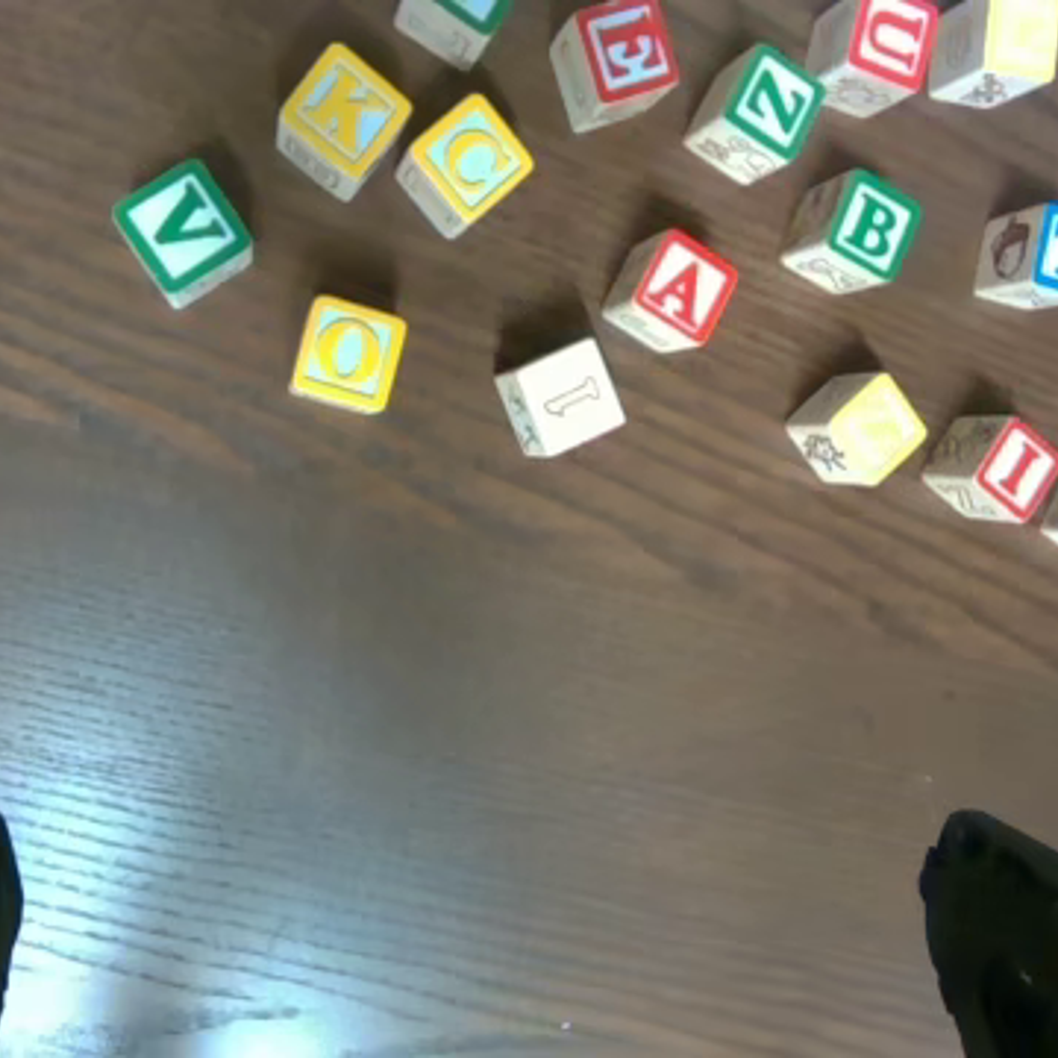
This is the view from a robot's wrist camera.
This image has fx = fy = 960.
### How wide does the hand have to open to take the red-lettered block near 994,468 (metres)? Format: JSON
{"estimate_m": 0.041}

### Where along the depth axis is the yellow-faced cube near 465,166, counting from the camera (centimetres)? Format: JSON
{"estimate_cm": 29.6}

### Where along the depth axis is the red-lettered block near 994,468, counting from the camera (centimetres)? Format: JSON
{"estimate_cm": 34.9}

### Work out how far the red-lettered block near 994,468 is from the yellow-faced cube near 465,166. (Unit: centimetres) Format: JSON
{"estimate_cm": 22.1}

